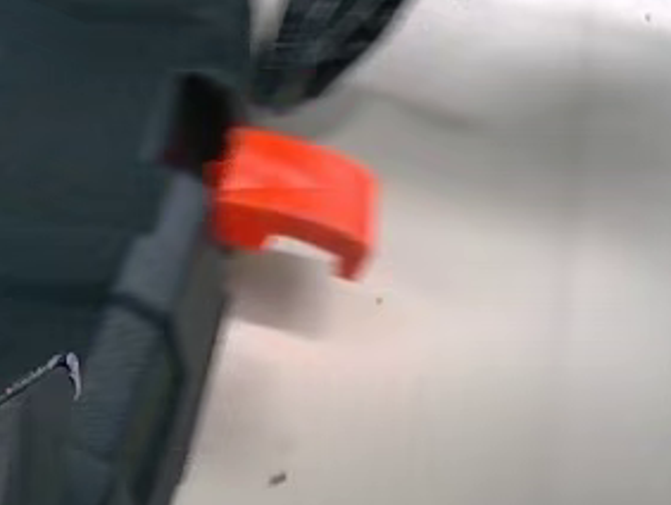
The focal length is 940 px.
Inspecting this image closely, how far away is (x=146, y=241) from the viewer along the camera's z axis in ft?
0.595

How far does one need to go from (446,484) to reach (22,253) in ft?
0.348

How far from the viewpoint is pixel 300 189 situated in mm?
213

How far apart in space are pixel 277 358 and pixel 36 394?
0.144 meters

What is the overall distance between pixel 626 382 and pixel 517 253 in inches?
2.01

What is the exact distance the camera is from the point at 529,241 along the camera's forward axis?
0.913 ft

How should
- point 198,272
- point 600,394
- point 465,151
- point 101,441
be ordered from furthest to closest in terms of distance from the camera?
1. point 465,151
2. point 600,394
3. point 198,272
4. point 101,441

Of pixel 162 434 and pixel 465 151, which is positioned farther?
pixel 465 151

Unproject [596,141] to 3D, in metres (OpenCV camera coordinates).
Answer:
(0.087, -0.036, 0.320)

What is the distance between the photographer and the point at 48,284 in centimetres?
16.5

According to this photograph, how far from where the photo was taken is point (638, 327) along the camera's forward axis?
25.8cm

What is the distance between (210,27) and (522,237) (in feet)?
0.354

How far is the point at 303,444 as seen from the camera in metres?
0.215

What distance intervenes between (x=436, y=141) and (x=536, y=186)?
35 mm

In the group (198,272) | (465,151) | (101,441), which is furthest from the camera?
(465,151)

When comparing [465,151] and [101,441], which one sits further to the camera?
[465,151]

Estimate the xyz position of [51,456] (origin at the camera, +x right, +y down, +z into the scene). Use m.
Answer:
(-0.029, 0.021, 0.093)

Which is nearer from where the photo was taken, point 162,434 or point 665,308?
point 162,434

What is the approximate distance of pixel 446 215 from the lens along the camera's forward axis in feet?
0.922

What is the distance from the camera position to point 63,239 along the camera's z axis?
0.176 m

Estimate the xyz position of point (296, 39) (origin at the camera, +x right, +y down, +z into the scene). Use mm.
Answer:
(-12, -61, 279)

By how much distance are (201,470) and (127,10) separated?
0.116 metres

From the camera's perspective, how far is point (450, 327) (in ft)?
0.814
